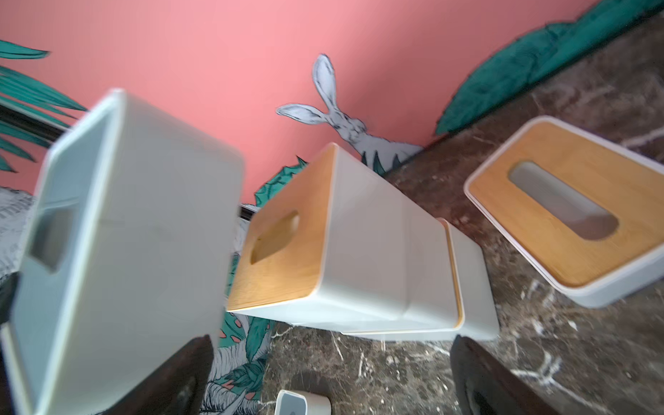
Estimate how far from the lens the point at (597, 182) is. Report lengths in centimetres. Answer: 24.4
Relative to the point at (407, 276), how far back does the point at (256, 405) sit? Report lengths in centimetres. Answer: 51.2
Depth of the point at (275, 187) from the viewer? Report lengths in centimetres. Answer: 75.6
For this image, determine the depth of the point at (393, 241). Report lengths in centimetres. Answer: 22.0
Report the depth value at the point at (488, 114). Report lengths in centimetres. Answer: 45.4
